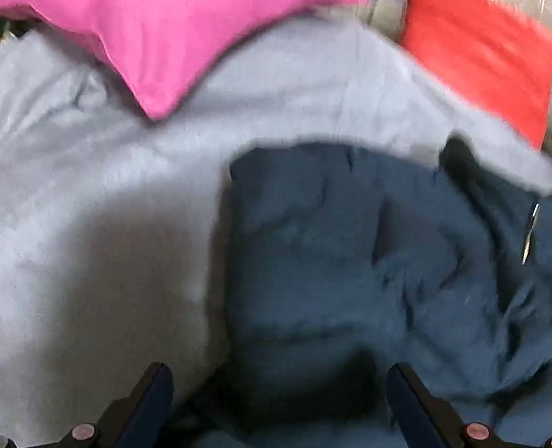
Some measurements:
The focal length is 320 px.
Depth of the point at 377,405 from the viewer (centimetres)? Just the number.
11.1
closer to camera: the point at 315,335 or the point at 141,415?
point at 141,415
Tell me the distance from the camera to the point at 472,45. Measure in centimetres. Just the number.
51.0
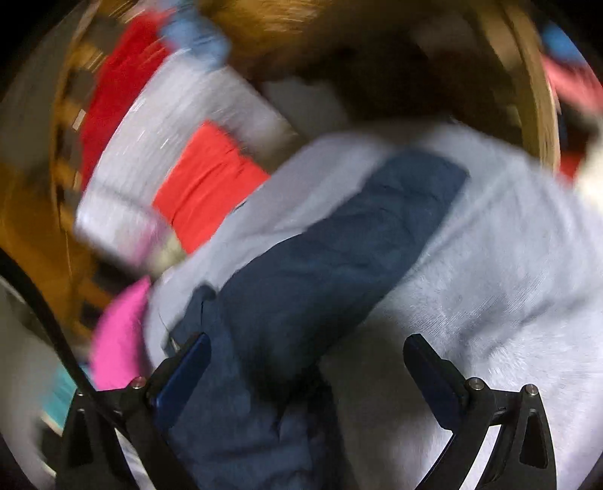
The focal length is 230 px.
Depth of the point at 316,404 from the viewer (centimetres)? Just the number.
18.8
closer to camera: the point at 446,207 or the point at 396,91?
point at 446,207
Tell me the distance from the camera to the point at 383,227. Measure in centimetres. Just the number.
21.9
